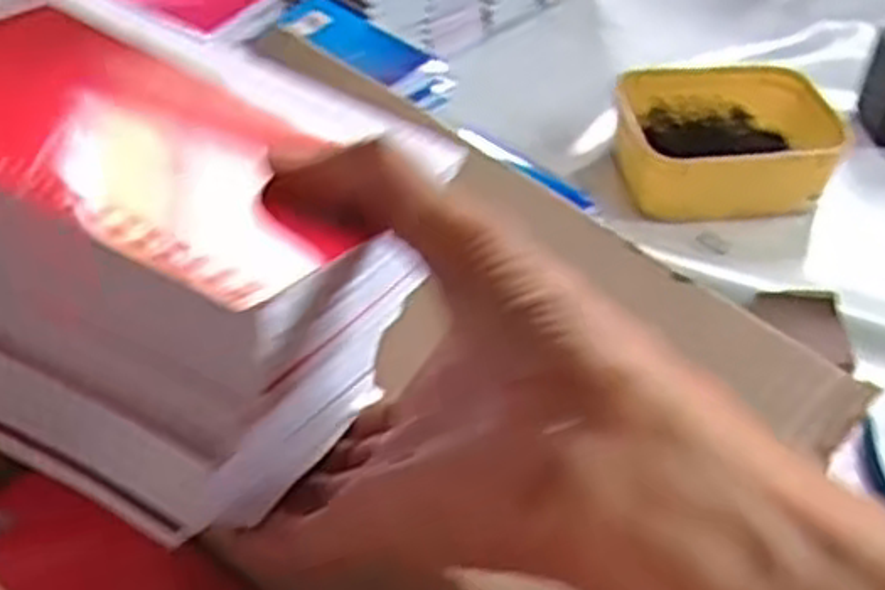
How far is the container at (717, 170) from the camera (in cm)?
103.0
